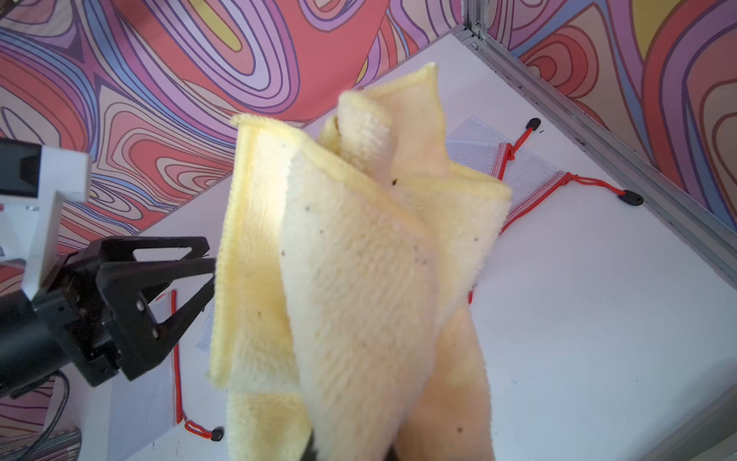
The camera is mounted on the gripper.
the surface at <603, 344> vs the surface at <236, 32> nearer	The surface at <603, 344>.
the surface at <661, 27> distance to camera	27.1 centimetres.
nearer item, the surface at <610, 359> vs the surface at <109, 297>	The surface at <109, 297>.
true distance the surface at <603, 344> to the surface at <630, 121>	27.8 centimetres.
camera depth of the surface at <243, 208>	9.1 centimetres.
